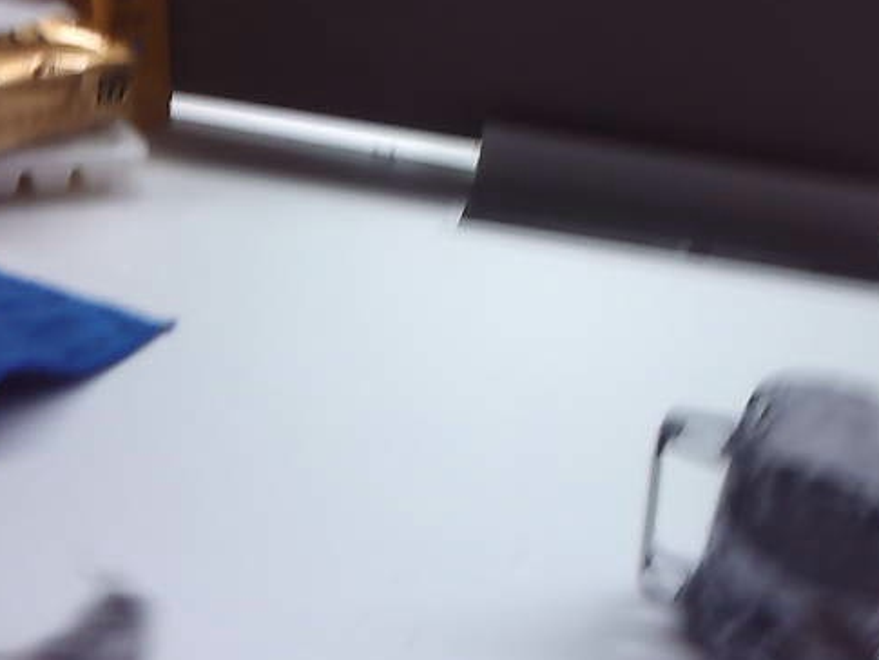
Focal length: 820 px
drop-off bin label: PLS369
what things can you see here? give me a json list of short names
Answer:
["white table", "cup with a handle", "blue cloth", "gold-brown object", "dark panel"]
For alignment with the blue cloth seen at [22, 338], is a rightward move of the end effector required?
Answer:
no
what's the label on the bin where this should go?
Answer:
PLS369
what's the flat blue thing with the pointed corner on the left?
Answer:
it looks like a piece of blue cloth.
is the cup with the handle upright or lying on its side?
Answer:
upright
